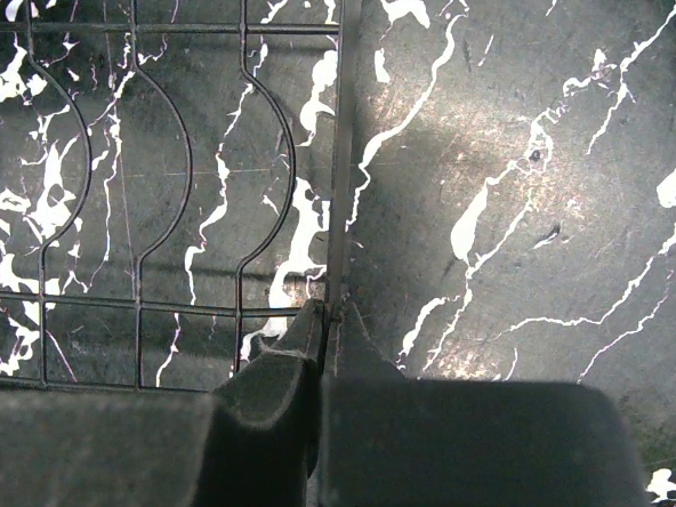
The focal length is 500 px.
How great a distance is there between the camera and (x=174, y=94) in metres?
0.183

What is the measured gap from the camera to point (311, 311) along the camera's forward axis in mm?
132

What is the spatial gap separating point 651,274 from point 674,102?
60 millimetres

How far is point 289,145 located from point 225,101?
0.028 meters

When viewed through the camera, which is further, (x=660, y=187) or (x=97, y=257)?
(x=97, y=257)

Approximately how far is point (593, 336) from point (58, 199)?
0.211 metres

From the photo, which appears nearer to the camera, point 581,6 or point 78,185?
point 581,6

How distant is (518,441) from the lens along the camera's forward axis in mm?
31

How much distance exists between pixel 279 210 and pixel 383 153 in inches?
1.72

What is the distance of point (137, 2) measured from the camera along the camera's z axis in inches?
7.02

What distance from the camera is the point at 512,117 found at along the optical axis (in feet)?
0.556

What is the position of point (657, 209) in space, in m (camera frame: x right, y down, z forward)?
(0.112, -0.015, 0.169)

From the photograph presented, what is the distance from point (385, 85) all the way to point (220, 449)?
15.6 centimetres

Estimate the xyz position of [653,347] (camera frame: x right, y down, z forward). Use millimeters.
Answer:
(117, 35, 178)

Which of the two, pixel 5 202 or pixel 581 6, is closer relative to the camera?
pixel 581 6

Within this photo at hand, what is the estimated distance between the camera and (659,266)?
172mm

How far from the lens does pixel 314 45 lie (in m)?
0.173

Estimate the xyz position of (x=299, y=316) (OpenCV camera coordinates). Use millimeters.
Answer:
(-10, 16, 129)

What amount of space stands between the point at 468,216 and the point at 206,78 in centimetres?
10.7

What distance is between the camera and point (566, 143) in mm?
169

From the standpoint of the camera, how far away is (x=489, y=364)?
186 mm
